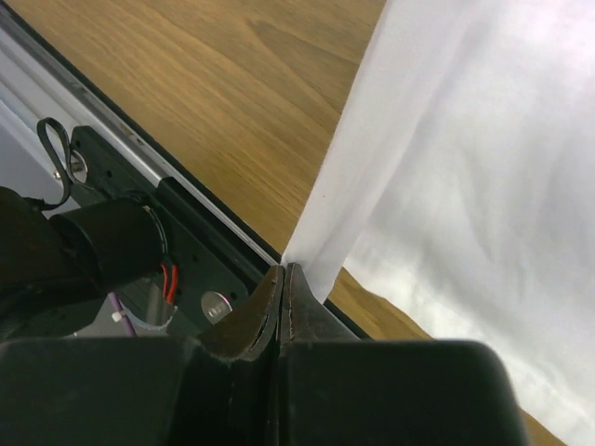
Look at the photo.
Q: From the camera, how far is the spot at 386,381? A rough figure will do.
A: approx. 31 mm
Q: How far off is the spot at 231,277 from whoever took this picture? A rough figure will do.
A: approx. 255 mm
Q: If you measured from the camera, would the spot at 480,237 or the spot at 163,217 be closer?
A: the spot at 480,237
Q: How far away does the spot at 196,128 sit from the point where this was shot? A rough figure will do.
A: approx. 241 mm
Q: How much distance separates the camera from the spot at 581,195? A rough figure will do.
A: approx. 145 mm
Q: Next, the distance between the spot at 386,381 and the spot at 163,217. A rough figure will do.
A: approx. 263 mm
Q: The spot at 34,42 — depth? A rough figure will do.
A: approx. 299 mm
